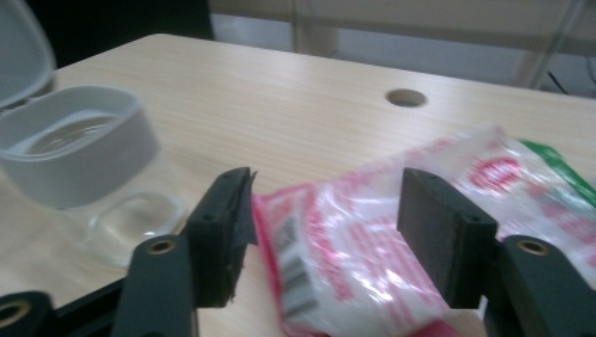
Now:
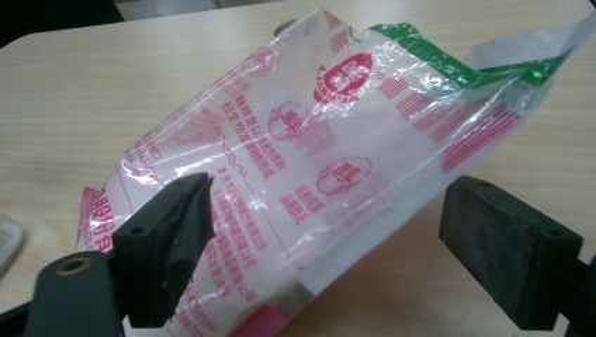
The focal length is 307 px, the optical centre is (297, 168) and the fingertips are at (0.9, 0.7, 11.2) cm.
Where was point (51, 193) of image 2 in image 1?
[200, 181]
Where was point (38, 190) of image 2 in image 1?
[189, 175]
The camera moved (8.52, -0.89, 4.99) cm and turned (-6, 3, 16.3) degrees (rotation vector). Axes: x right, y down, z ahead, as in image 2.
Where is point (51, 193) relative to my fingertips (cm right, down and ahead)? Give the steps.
In image 1: (200, 181)
Lens distortion: small
Corrected for the turn = (200, 181) rotated by (6, -3, -16.3) degrees = (186, 179)
Parallax in x = 186 - 51 = 135 px
Pixels from centre = 186 - 297 = -111 px
Depth = (focal length * move right - pixels from centre * move ahead) / parallax = (307 * 8.52 - (-111) * 4.99) / 135 = (2615.64 - (-553.89)) / 135 = 3169.53 / 135 = 23.5 cm
Right of the camera: about -19.1 cm
Down from the camera: about 1.9 cm
Offset = (right, down, depth) - fingertips = (-19.1, 1.9, 23.5) - (0.9, 0.7, 11.2) = (-20.0, 1.2, 12.3) cm
Between the fingers? no
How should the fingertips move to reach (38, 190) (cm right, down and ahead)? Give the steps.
In image 1: (189, 175)
Lens distortion: small
Corrected for the turn = (189, 175) rotated by (6, -3, -16.3) degrees = (173, 176)
Parallax in x = 173 - 38 = 135 px
Pixels from centre = 173 - 297 = -124 px
Depth = (focal length * move right - pixels from centre * move ahead) / parallax = (307 * 8.52 - (-124) * 4.99) / 135 = (2615.64 - (-618.76)) / 135 = 3234.4 / 135 = 24.0 cm
Right of the camera: about -20.5 cm
Down from the camera: about 1.7 cm
Offset = (right, down, depth) - fingertips = (-20.5, 1.7, 24.0) - (0.9, 0.7, 11.2) = (-21.4, 1.0, 12.8) cm
Between the fingers? no
